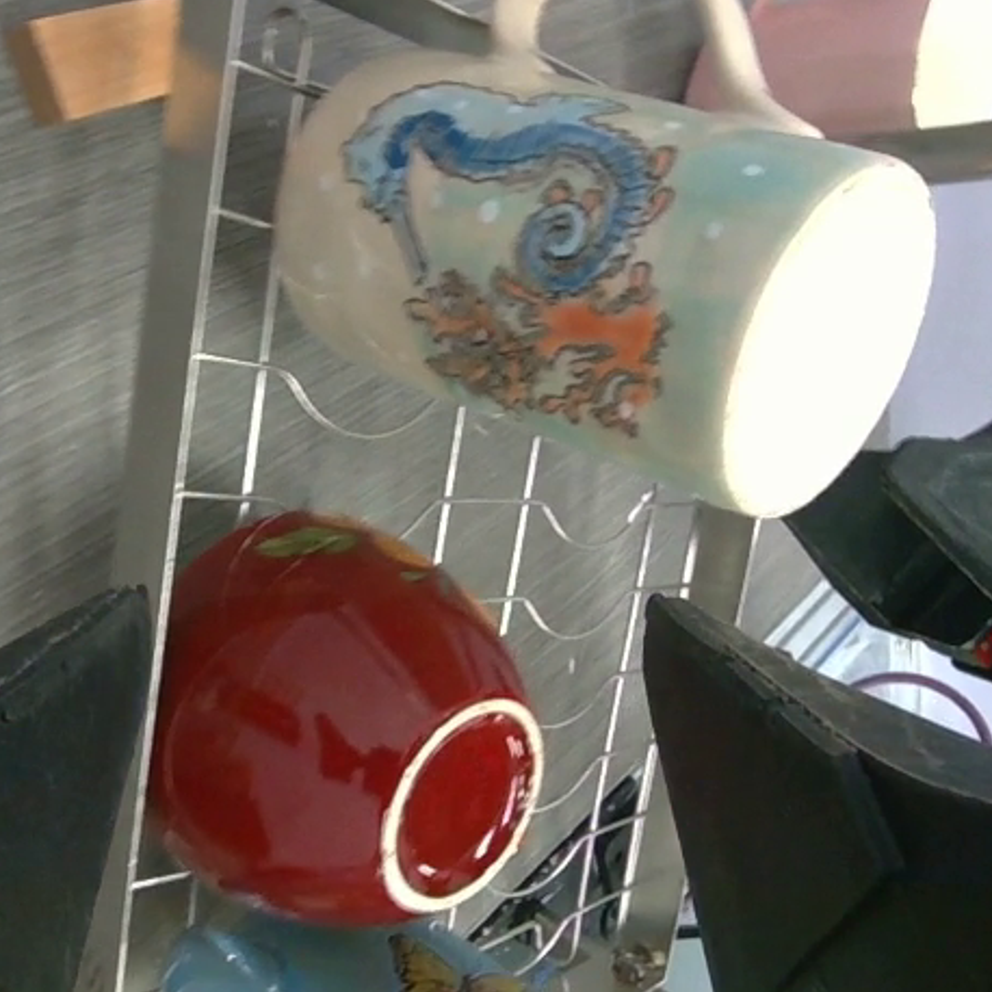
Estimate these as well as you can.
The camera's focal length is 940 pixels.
The red mug at (349,739) stays where it is. Does the wooden block at (94,57) need to be moved left or right to reach it?
Answer:
right
To reach the cream mug at (629,267), which way would the red mug at (349,739) need to slide across the image, right or left?
Answer:
right
Determine whether the red mug at (349,739) is down or up from the wooden block at (94,57) in the image.
Answer:
down
Does moving the gripper forward 3 cm result in the fingertips passing the cream mug at (629,267)?
Answer:
no
